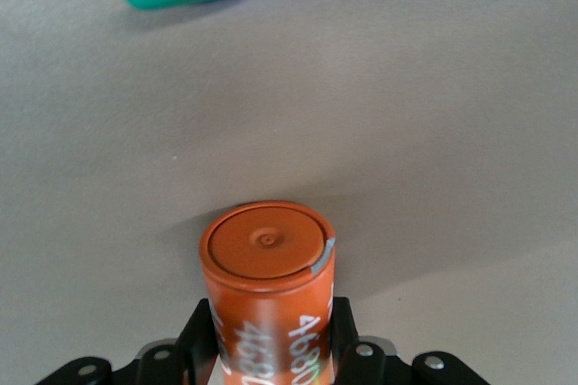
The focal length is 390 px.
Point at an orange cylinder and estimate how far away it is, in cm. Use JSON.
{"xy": [268, 253], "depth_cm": 12.3}
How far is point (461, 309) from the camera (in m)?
0.189
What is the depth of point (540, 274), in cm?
18.4
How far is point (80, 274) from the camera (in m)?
0.152
